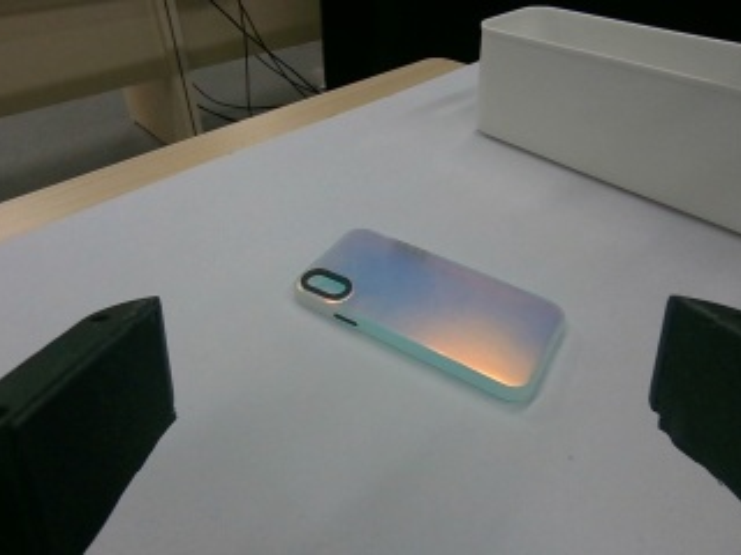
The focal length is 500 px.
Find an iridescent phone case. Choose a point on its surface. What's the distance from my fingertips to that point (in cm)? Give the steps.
Where the fingertips would meet: pixel (413, 310), depth ≈ 11.4 cm
Iridescent phone case: pixel (455, 317), depth ≈ 28.5 cm
Ahead = object depth − fingertip depth = 28.5 − 11.4 = 17.1 cm
Right of the fingertips ≈ 3.8 cm
Down from the fingertips ≈ 1.5 cm
Total distance = √(ahead² + right² + down²) = √(17.1² + 3.8² + 1.5²) = 17.6 cm
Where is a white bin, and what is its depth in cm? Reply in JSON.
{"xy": [707, 121], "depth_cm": 32.3}
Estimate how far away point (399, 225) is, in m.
0.360
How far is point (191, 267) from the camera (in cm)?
32.5
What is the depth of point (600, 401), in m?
0.248
